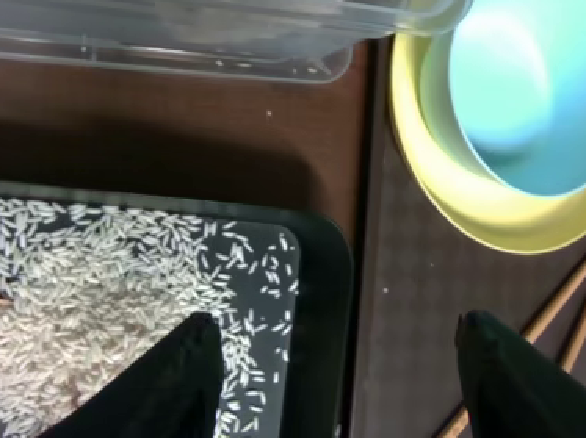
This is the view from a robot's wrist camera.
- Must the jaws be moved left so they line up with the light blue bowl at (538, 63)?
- no
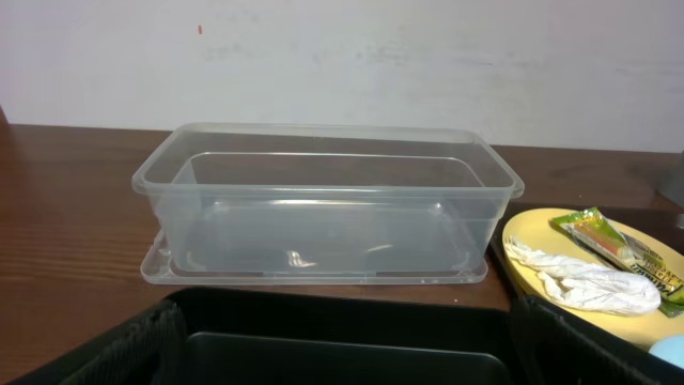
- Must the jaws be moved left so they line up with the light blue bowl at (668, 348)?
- no
